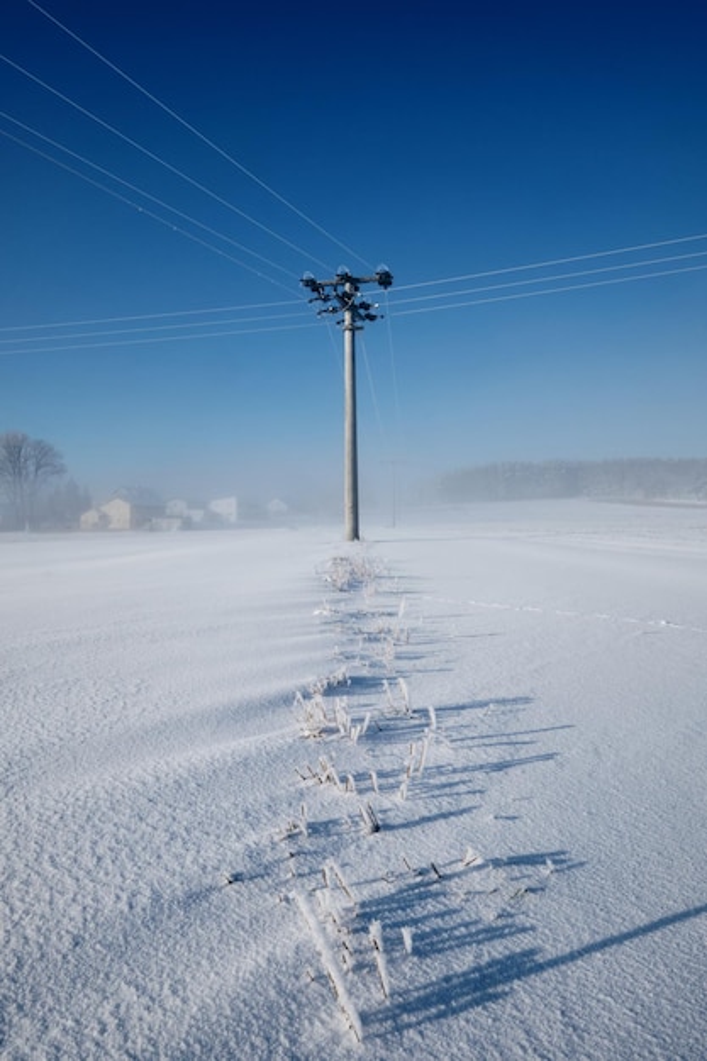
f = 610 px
[request] width of the frost-covered twig @ (x=331, y=968)? No need to be exact.
[reply] about 24 mm
[request] Say the depth of the frost-covered twig @ (x=331, y=968). No need to be exact.
[reply] about 1151 mm
